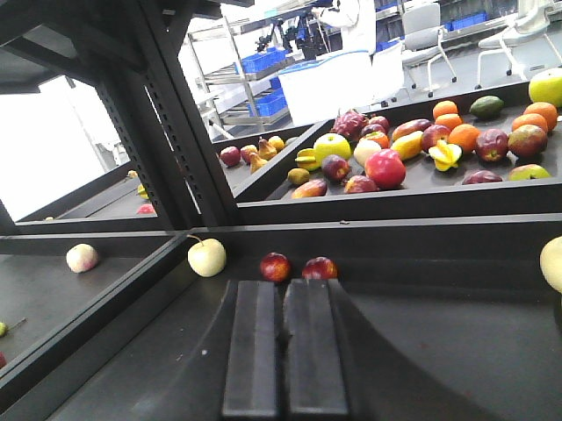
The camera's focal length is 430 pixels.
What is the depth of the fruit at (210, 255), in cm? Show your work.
Actual size ≈ 8.3 cm
Edge pixels: (187, 255), (226, 255)
Size in the image = 226 - 187 = 39 px
Depth = focal length × actual size / size in the image = 430 × 8.3 / 39 = 91.5 cm
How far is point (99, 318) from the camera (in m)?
0.821
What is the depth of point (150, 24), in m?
0.900
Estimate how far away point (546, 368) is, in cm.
49.3
